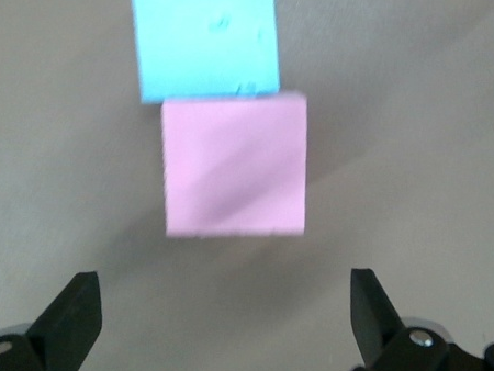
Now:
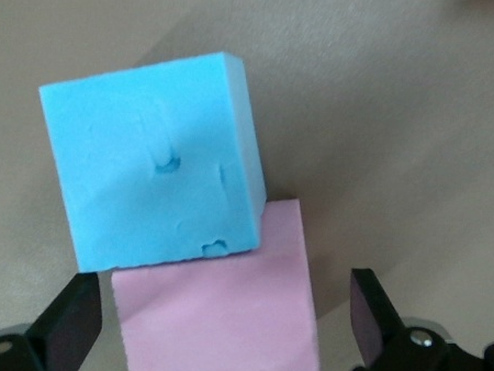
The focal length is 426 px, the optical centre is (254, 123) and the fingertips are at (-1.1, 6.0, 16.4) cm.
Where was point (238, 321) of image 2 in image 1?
[254, 145]
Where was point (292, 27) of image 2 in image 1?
out of view
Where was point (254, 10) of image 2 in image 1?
out of view
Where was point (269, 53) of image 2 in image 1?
out of view
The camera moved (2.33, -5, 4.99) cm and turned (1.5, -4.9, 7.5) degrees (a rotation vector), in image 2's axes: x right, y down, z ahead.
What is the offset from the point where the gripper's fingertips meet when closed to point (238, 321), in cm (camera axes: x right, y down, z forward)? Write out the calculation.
Match in image 1: (254, 145)
Lens distortion: small
With the camera's turn undone = (254, 145) rotated by (-1.5, 4.9, -7.5) degrees = (294, 154)
Disparity in y = 154 − 321 = -167 px
Pixels from centre = 154 − 123 = 31 px
Depth = (focal length × move down − pixels from centre × move ahead) ÷ disparity = (426 × (-5) − 31 × 4.99) ÷ (-167) = (-2130 − 154.69) ÷ (-167) = -2284.69 ÷ (-167) = 13.7 cm
Right of the camera = (x − centre x) × depth ÷ focal length = (238 − 254) × 13.7 ÷ 426 = -0.5 cm
Down from the camera = (y − centre y) × depth ÷ focal length = (321 − 123) × 13.7 ÷ 426 = 6.4 cm
From the fingertips = (right, down, depth) − fingertips = (-0.5, 6.4, 13.7) − (-1.1, 6.0, 16.4) = (0.6, 0.4, -2.7) cm
Between the fingers? maybe
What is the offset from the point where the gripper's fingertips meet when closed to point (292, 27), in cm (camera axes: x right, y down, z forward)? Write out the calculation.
Match in image 1: out of view, so can't triangulate
Estimated depth ≈ 18.1 cm
Right of the camera = (x − centre x) × depth ÷ focal length = (292 − 254) × 18.1 ÷ 426 = 1.6 cm
Down from the camera = (y − centre y) × depth ÷ focal length = (27 − 123) × 18.1 ÷ 426 = -4.1 cm
From the fingertips = (right, down, depth) − fingertips = (1.6, -4.1, 18.1) − (-1.1, 6.0, 16.4) = (2.7, -10.1, 1.7) cm
Between the fingers? no
